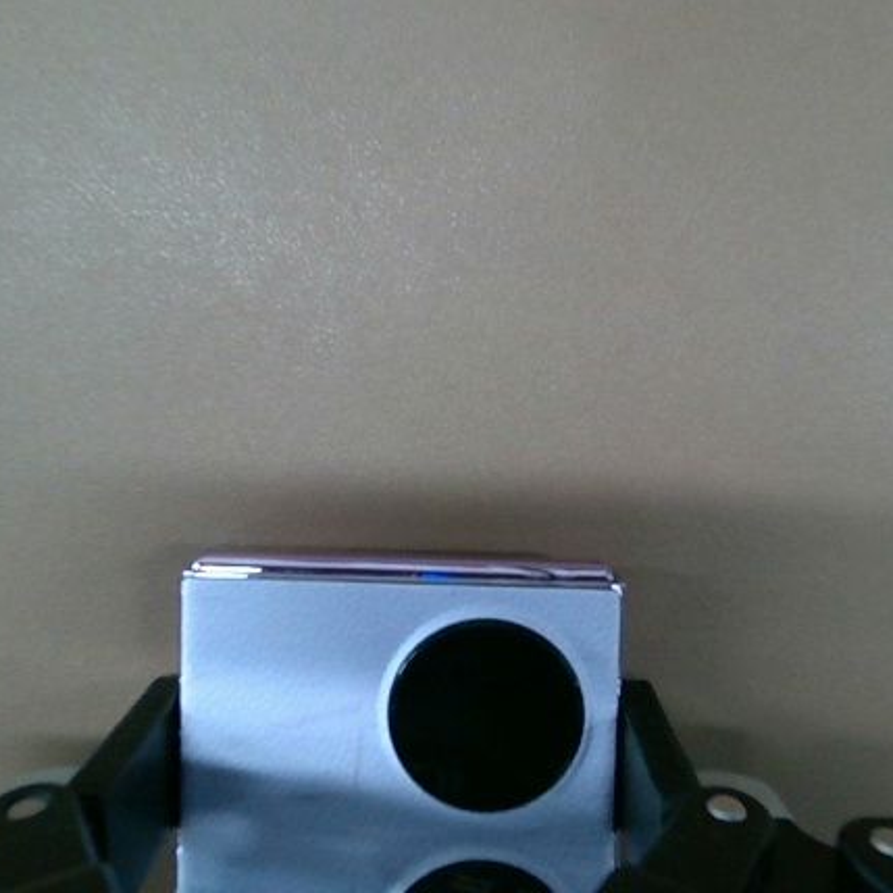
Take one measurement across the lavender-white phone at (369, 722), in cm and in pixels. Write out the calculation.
True size ≈ 7.0 cm
Endpoints: (181, 721), (614, 725)
Size in pixels = √((614 - 181)² + (725 - 721)²) = 433 px
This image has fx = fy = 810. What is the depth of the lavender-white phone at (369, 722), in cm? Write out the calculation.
Distance = focal length · true size / size in pixels = 810 · 7.0 / 433 = 13.1 cm
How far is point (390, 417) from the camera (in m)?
0.15
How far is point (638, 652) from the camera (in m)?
0.16
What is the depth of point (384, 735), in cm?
12.8
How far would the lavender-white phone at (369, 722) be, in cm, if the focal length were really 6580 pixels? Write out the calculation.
Distance = focal length · true size / size in pixels = 6580 · 7.0 / 433 = 106.4 cm
